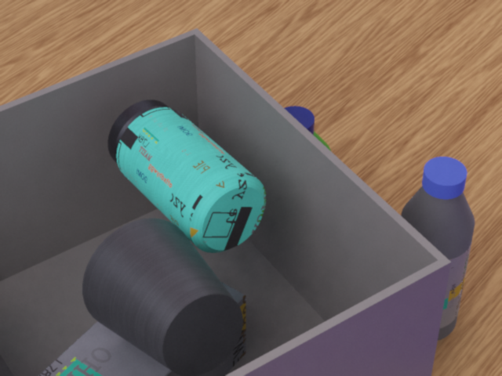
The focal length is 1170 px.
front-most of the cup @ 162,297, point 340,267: the cup @ 162,297
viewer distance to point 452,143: 1077 millimetres
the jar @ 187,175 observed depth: 807 millimetres
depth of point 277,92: 1131 millimetres
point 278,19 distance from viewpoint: 1217 millimetres
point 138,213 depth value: 1001 millimetres
